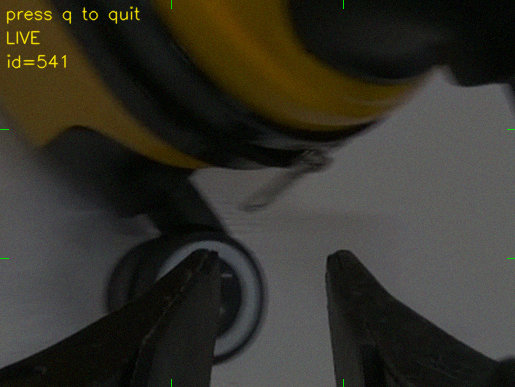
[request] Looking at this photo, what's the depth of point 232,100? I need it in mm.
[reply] 148
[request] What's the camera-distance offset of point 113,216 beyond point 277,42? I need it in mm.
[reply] 133
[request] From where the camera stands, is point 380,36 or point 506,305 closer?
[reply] point 380,36
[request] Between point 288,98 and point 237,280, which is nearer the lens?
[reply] point 288,98
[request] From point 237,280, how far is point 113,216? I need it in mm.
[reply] 69
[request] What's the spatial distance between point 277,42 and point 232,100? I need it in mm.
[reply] 22
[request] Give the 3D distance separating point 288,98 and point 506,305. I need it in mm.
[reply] 367
